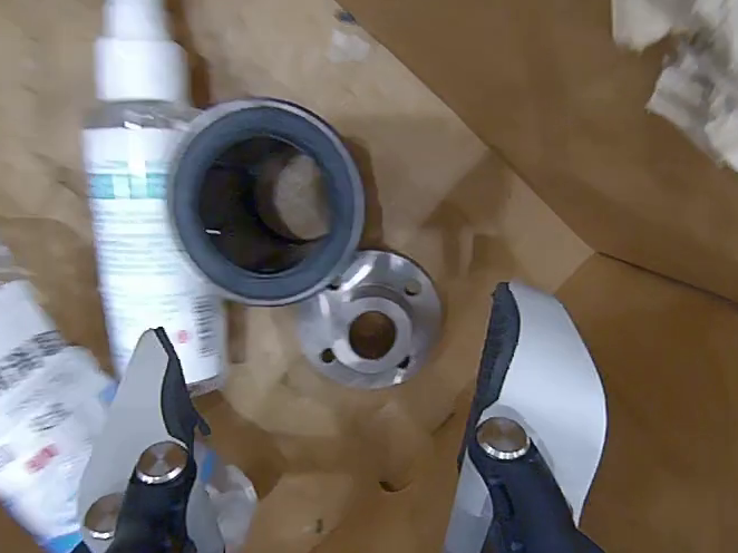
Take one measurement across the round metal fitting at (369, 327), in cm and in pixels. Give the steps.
True span ~ 5.6 cm
Edges: (318, 370), (429, 278)
Span in the image = sqrt((429 - 318)**2 + (370 - 278)**2) = 144 px
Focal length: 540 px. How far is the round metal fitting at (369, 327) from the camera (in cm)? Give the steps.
Distance = focal length * true span / span in the image = 540 * 5.6 / 144 = 21.0 cm
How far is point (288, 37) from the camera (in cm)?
18.3
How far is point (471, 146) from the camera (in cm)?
19.9
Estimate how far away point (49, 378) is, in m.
0.17
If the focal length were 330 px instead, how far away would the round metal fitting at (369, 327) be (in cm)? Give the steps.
Distance = focal length * true span / span in the image = 330 * 5.6 / 144 = 12.8 cm
